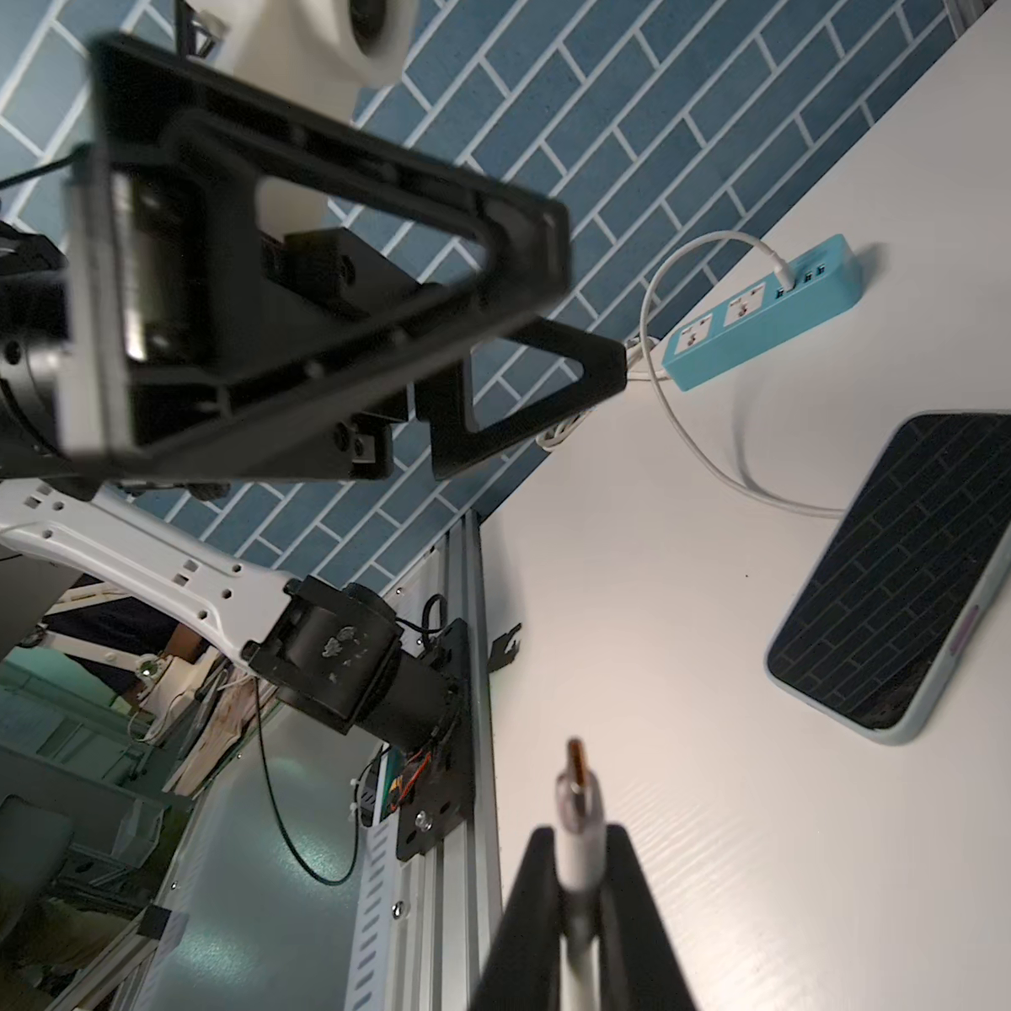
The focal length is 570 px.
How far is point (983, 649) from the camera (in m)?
0.220
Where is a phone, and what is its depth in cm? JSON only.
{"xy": [869, 644], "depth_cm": 23.9}
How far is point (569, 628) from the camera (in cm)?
42.3
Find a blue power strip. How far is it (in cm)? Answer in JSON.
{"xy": [767, 313], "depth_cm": 42.5}
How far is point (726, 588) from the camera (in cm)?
33.5
